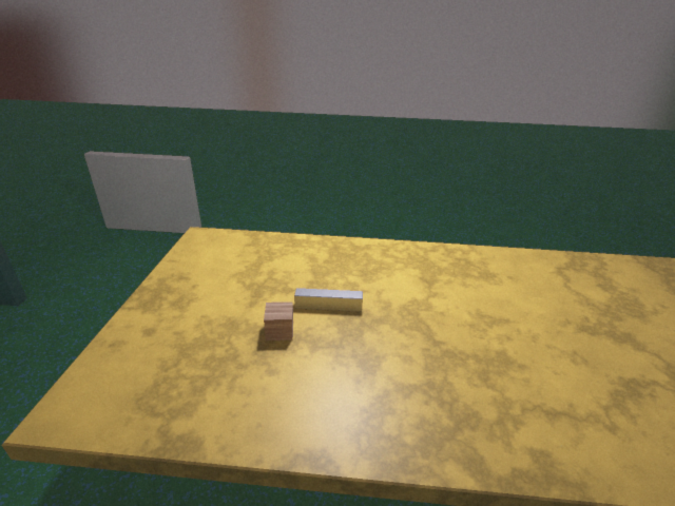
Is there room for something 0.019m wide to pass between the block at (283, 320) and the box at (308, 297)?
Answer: yes
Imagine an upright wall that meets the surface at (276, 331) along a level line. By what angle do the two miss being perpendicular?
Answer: approx. 90 degrees
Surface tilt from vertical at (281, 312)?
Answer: approx. 90 degrees
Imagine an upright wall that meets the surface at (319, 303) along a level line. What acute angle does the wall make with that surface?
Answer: approx. 0 degrees
